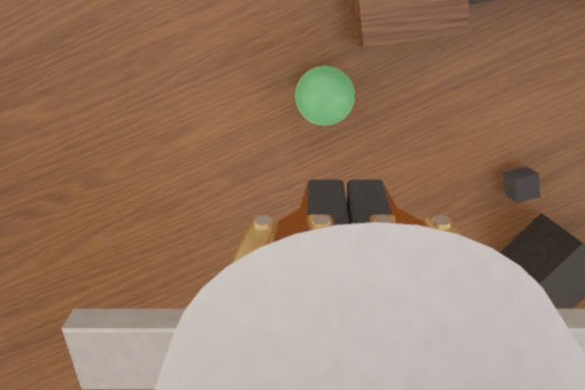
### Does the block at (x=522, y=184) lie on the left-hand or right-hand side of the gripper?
Right

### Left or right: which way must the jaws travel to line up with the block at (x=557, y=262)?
Right

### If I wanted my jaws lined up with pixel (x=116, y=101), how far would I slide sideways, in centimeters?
15 cm to the left

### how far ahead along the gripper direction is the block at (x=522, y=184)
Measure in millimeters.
167 mm

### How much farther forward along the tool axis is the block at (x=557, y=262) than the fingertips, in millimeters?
131 mm

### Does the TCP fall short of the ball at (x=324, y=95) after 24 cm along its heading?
No

